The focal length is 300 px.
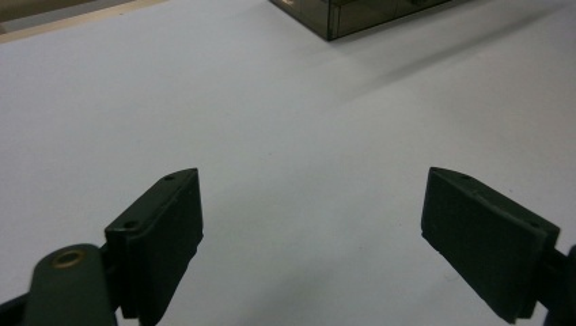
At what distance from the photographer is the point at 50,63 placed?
0.28 meters

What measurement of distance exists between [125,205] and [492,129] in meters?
0.24

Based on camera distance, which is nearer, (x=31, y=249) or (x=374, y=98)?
(x=31, y=249)

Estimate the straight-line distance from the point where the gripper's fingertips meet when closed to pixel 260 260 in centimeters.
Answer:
5.9

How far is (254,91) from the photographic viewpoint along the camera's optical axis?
0.790 ft

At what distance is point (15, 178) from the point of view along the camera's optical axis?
7.50 inches

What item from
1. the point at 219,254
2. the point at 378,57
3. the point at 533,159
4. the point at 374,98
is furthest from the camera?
the point at 378,57

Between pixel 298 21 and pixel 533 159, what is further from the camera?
pixel 298 21

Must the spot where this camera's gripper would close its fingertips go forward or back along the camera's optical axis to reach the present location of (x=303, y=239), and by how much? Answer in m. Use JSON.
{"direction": "forward", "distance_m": 0.041}

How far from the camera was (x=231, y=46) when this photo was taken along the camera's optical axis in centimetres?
29.1

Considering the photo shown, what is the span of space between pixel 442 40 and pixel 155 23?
305mm

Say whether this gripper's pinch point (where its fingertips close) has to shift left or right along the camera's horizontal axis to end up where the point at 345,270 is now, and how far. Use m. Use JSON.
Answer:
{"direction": "right", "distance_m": 0.018}

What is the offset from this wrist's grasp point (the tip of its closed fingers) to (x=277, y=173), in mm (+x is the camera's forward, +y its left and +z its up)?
(71, 16, 1)

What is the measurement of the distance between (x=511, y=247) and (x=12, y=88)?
1.182 feet

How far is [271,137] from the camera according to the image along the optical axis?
0.672ft

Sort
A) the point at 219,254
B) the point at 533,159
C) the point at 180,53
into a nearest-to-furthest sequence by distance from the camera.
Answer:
the point at 219,254 → the point at 533,159 → the point at 180,53

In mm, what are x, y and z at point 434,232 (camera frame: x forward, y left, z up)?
(94, -47, -22)

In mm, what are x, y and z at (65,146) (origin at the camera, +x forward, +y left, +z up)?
(208, 158, 12)

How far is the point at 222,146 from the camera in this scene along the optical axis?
0.662ft

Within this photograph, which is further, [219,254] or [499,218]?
[219,254]

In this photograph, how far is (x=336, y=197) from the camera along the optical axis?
170 mm

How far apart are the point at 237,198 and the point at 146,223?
107 millimetres

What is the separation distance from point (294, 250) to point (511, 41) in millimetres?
288

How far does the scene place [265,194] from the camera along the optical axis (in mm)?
174

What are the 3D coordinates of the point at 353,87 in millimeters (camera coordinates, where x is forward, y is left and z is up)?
(238, -53, 61)

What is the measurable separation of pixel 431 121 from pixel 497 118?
0.153 ft

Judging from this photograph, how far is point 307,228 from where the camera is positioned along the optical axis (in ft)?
0.52
